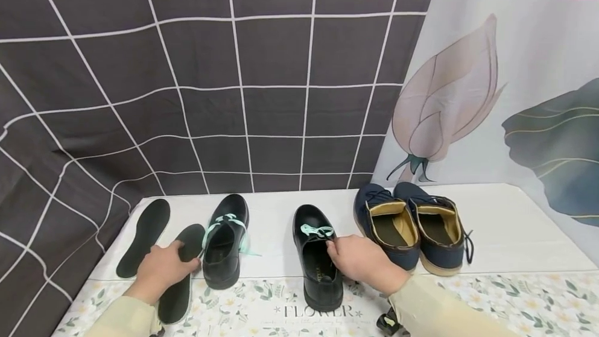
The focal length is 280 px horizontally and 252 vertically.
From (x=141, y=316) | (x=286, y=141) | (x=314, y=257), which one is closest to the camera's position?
(x=141, y=316)

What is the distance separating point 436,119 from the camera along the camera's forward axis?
621 mm

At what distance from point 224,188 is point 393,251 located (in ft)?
1.461

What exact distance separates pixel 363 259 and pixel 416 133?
1.175 feet

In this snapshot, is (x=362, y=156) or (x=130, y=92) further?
(x=362, y=156)

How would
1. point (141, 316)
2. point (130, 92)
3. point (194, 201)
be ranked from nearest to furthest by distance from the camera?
point (141, 316) < point (130, 92) < point (194, 201)

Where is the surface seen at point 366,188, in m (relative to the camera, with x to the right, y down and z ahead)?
(0.159, 0.055, 0.696)

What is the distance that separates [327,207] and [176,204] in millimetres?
393

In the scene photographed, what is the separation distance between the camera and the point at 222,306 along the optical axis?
0.511m

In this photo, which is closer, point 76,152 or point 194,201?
point 76,152

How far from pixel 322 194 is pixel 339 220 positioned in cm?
10.3

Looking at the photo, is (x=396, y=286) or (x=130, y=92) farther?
(x=130, y=92)

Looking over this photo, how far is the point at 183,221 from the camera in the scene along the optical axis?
67.2 centimetres

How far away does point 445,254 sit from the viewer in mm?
538

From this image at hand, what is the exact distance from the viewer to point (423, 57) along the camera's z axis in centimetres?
53.3

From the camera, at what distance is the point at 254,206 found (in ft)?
2.333

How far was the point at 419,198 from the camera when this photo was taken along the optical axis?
636 mm

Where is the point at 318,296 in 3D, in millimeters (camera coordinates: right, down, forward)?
(33, 244, 478)

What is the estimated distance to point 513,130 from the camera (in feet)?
2.158

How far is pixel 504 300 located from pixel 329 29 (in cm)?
60.2

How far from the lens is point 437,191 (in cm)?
74.6

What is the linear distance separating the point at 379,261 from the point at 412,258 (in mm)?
109

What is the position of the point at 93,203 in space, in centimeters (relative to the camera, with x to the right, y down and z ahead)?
(-42.2, 8.0, 54.2)
